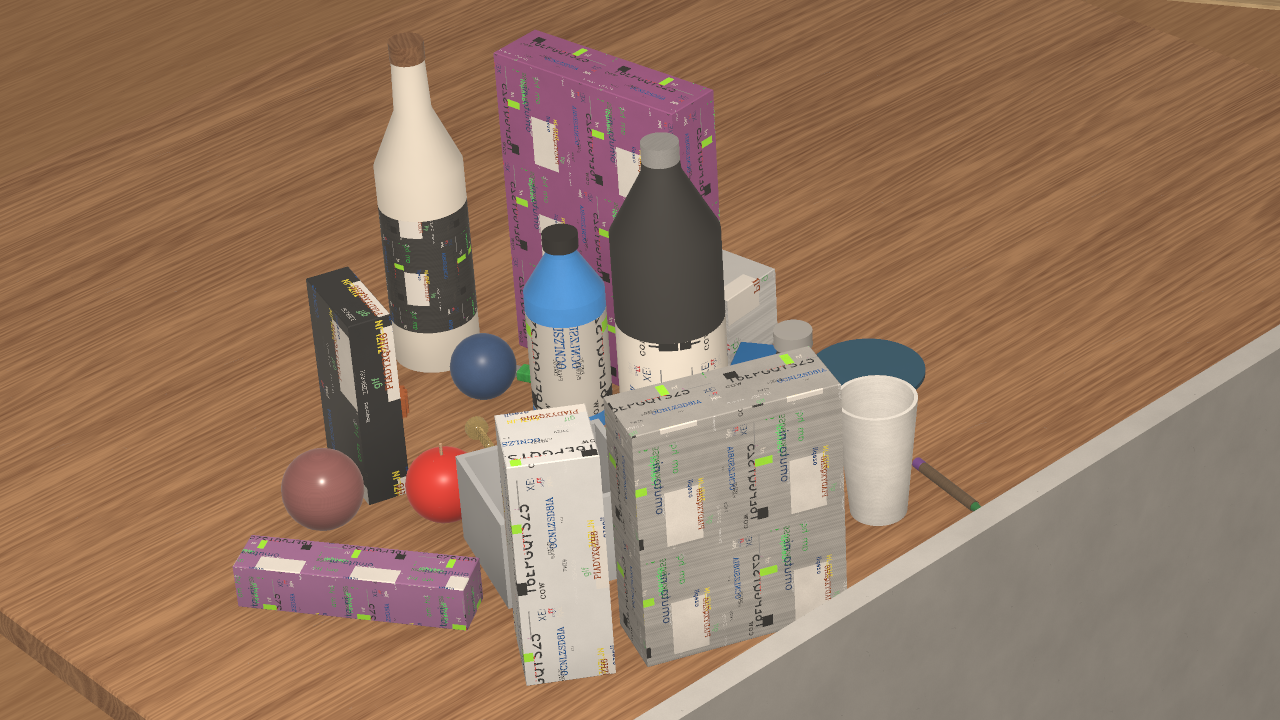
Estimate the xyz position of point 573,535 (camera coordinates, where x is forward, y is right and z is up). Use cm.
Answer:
(243.4, -4.9, -12.8)

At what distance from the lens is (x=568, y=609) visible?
246.8 cm

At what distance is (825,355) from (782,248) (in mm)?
195

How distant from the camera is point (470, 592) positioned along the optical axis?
2561mm

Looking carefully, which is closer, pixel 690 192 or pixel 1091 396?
pixel 690 192

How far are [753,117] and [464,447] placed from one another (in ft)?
2.02

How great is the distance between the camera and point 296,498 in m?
2.65

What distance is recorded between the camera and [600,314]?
2.75 metres

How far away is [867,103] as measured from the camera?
10.690 feet

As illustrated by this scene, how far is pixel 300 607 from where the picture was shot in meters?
2.59

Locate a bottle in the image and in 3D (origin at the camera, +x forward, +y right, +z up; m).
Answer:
[567, 327], at (2.731, -0.059, 0.027)

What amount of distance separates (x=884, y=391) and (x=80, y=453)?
68.7cm

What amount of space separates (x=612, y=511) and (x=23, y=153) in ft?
7.91

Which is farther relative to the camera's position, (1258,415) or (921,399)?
(921,399)

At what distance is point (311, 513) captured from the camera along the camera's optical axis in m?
2.65

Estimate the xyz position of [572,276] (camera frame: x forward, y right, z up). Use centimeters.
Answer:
(272.3, -5.5, 6.8)

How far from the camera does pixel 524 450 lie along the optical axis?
2412 millimetres

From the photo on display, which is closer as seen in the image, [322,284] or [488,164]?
[322,284]
